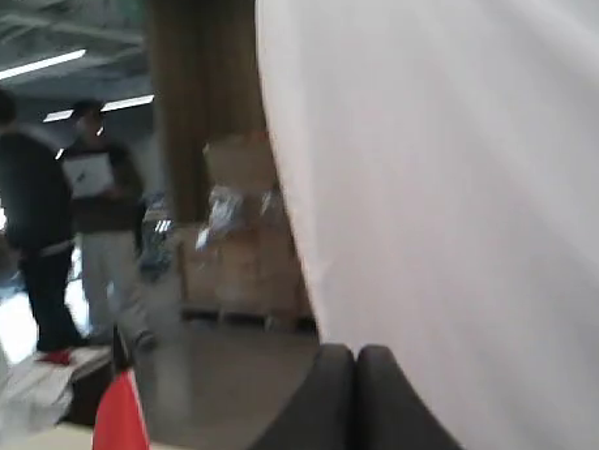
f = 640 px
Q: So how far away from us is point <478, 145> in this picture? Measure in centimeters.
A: 62.2 cm
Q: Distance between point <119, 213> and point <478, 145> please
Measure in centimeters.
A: 335.6 cm
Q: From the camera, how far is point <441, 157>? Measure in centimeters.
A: 64.0 cm
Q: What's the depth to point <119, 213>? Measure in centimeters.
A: 375.7 cm
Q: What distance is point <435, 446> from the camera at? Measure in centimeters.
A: 8.0 cm
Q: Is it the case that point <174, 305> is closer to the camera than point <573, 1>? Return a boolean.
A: false
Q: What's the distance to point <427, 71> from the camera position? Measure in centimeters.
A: 63.0 cm
